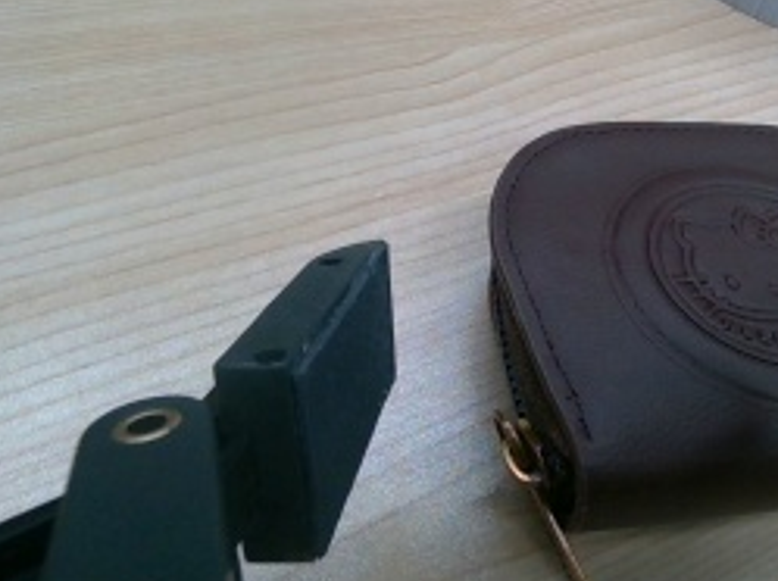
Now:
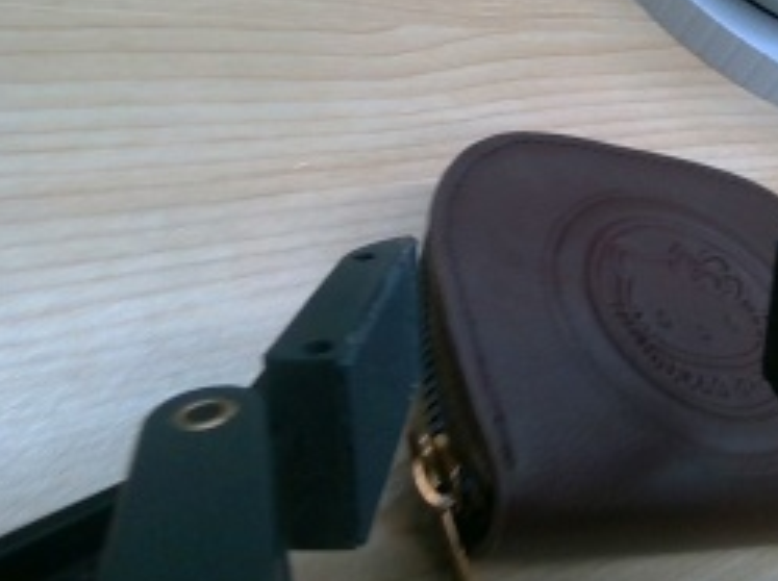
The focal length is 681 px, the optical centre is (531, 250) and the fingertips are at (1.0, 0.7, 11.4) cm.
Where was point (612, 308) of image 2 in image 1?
[676, 279]
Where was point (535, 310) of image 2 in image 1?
[599, 291]
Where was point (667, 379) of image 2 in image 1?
[738, 339]
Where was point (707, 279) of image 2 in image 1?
[775, 237]
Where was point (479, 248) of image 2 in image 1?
[539, 241]
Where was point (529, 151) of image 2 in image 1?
[582, 142]
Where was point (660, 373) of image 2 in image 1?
[731, 334]
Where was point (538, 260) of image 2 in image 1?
[598, 244]
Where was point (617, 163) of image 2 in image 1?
[674, 139]
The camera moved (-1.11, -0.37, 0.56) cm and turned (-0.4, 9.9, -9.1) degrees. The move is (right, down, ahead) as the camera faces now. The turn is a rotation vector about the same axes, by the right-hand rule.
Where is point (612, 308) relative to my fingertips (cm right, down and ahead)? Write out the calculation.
In image 1: (676, 279)
Lens distortion: small
Without the rotation = (676, 279) rotated by (0.4, -9.9, 9.1) degrees = (551, 287)
Disparity in x = 551 − 612 = -61 px
Pixels from centre = 551 − 531 = 20 px
Depth = (focal length × move right − pixels from centre × move ahead) ÷ disparity = (681 × (-1.11) − 20 × 0.56) ÷ (-61) = (-755.91 − 11.2) ÷ (-61) = -767.11 ÷ (-61) = 12.6 cm
Right of the camera = (x − centre x) × depth ÷ focal length = (612 − 531) × 12.6 ÷ 681 = 1.5 cm
Down from the camera = (y − centre y) × depth ÷ focal length = (308 − 250) × 12.6 ÷ 681 = 1.1 cm
From the fingertips = (right, down, depth) − fingertips = (1.5, 1.1, 12.6) − (1.0, 0.7, 11.4) = (0.5, 0.4, 1.2) cm
Between the fingers? maybe
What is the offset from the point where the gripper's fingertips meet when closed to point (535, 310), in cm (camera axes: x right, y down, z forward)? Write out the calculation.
In image 1: (599, 291)
Lens distortion: small
Without the rotation = (599, 291) rotated by (0.4, -9.9, 9.1) degrees = (475, 287)
Disparity in x = 475 − 535 = -60 px
Pixels from centre = 475 − 531 = -56 px
Depth = (focal length × move right − pixels from centre × move ahead) ÷ disparity = (681 × (-1.11) − (-56) × 0.56) ÷ (-60) = (-755.91 − (-31.36)) ÷ (-60) = -724.55 ÷ (-60) = 12.1 cm
Right of the camera = (x − centre x) × depth ÷ focal length = (535 − 531) × 12.1 ÷ 681 = 0.1 cm
Down from the camera = (y − centre y) × depth ÷ focal length = (310 − 250) × 12.1 ÷ 681 = 1.1 cm
From the fingertips = (right, down, depth) − fingertips = (0.1, 1.1, 12.1) − (1.0, 0.7, 11.4) = (-0.9, 0.4, 0.7) cm
Between the fingers? maybe
